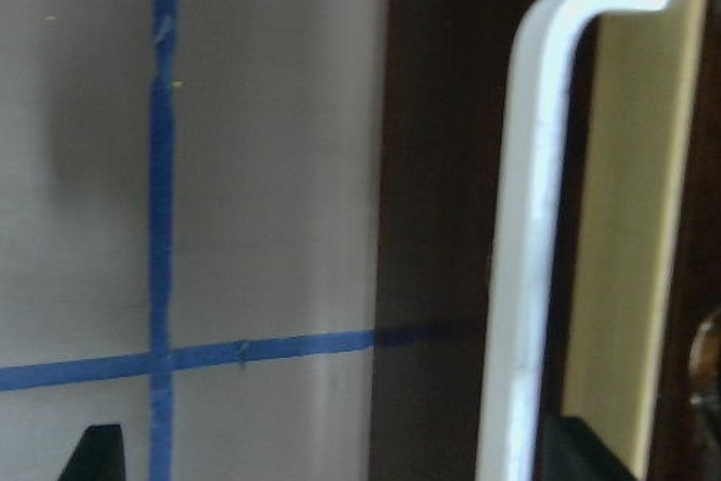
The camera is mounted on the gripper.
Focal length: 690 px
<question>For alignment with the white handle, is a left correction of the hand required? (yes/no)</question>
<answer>No</answer>
